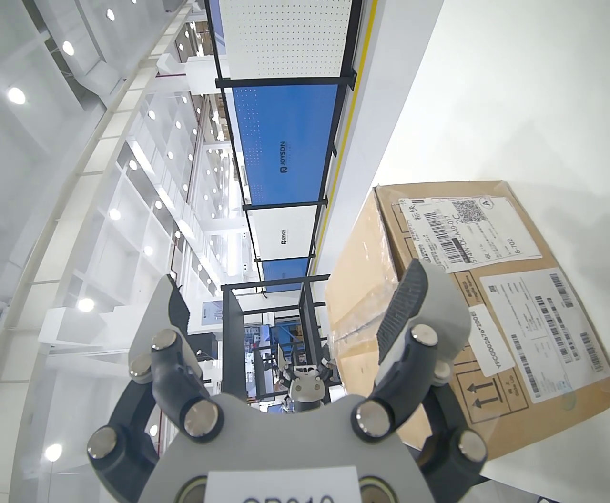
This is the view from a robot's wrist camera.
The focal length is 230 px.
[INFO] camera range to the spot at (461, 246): 21.7 cm
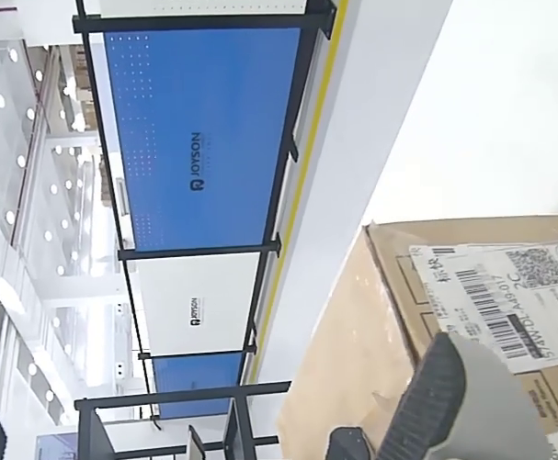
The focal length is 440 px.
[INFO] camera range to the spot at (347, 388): 29.8 cm
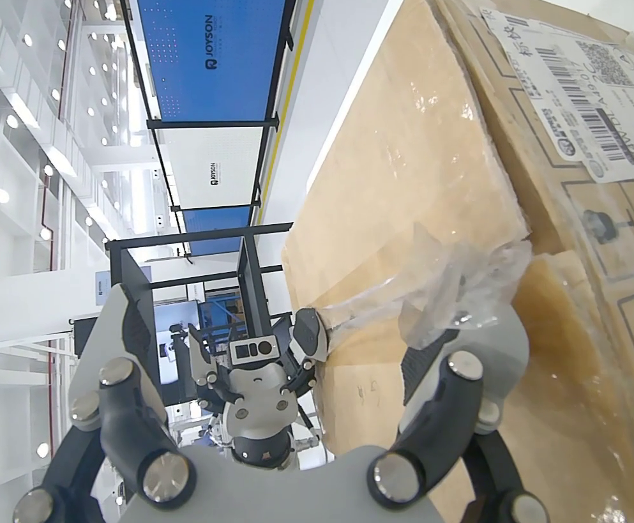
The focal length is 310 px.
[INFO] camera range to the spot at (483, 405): 8.1 cm
